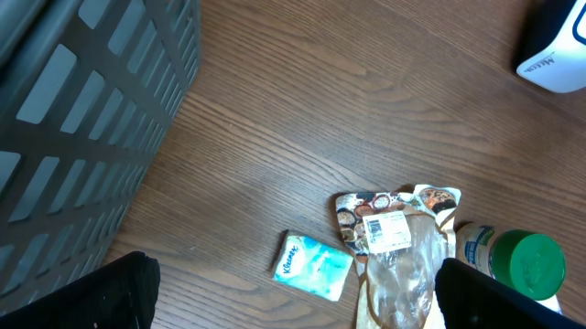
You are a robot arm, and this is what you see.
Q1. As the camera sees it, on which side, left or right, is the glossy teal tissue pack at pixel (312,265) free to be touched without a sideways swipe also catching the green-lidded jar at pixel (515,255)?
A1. left

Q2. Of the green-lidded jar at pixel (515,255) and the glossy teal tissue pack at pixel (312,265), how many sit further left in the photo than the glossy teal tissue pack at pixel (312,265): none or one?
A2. none

